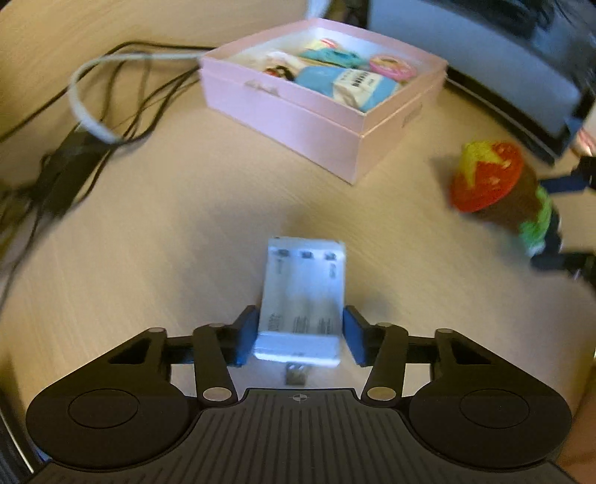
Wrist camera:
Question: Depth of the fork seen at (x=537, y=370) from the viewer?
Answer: I don't see any fork in this image.

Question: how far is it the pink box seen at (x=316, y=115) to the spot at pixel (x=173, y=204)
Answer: 14 cm

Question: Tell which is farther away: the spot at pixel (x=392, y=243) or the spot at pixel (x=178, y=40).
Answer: The spot at pixel (x=178, y=40)

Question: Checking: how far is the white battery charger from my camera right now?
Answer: 15 cm

